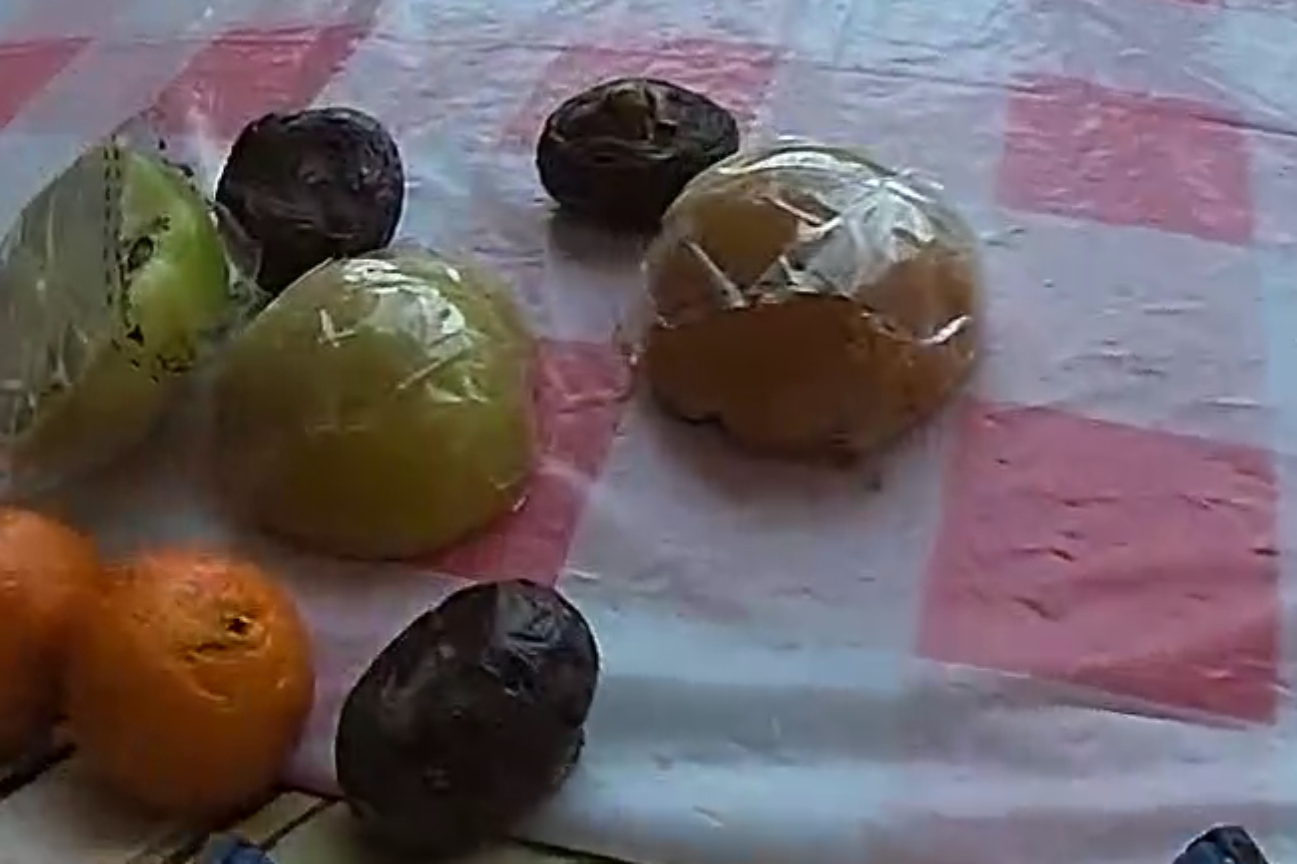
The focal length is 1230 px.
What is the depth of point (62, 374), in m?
0.187
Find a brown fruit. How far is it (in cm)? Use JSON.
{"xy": [815, 286], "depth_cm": 19.1}
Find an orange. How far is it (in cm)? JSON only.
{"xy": [194, 647], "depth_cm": 15.7}
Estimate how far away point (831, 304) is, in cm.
19.2
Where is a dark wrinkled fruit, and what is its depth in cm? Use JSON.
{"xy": [459, 729], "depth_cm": 14.7}
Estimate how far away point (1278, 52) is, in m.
0.285
